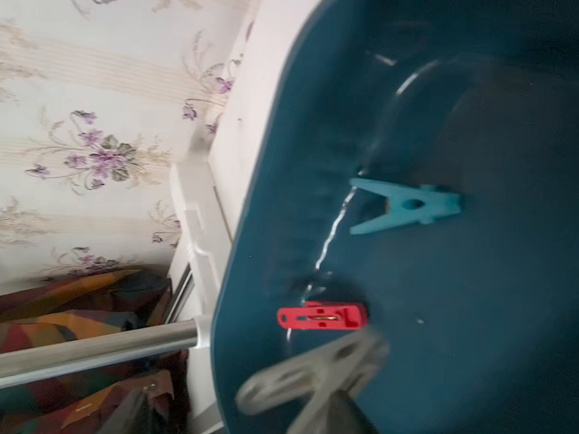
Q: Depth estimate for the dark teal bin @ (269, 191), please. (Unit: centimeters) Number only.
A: 19
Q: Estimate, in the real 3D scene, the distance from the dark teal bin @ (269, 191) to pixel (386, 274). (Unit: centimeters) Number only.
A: 8
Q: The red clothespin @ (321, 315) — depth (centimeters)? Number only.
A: 20
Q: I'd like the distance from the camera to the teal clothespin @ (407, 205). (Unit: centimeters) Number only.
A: 16
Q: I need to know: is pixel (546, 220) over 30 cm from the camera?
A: nope
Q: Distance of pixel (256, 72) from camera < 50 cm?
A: yep
